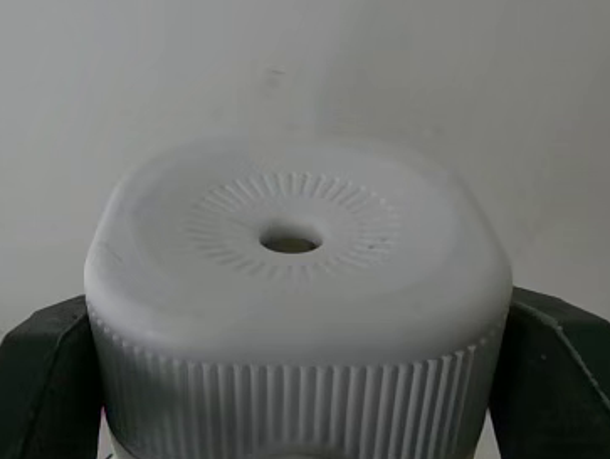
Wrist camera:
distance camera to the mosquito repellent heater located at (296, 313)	7.3 cm
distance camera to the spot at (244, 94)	21.7 cm
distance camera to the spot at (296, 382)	7.3 cm
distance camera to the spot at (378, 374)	7.4 cm
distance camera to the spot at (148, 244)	8.5 cm
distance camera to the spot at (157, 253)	8.3 cm
